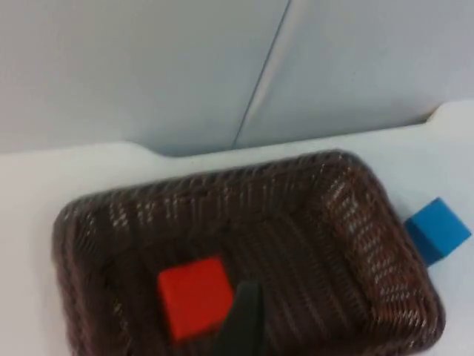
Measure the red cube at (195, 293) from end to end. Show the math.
True span ≈ 5.1 cm
Edge pixels: (187, 264), (207, 330)
Span in pixels = √((207 - 187)² + (330 - 264)²) = 69 px
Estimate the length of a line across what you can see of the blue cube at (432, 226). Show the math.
True span ≈ 4.8 cm
Edge pixels: (420, 210), (451, 251)
Span in pixels = √((451 - 420)² + (251 - 210)²) = 51 px
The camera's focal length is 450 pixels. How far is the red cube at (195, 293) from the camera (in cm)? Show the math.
Depth = focal length · true span / span in pixels = 450 · 5.1 / 69 = 33.3 cm
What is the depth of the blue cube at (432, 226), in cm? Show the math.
Depth = focal length · true span / span in pixels = 450 · 4.8 / 51 = 42.4 cm
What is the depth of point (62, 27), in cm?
32.0
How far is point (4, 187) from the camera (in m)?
0.419
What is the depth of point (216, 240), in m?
0.424
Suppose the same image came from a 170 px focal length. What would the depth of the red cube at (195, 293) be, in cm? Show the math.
Depth = focal length · true span / span in pixels = 170 · 5.1 / 69 = 12.6 cm
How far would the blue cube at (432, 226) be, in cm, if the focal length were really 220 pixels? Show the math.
Depth = focal length · true span / span in pixels = 220 · 4.8 / 51 = 20.7 cm
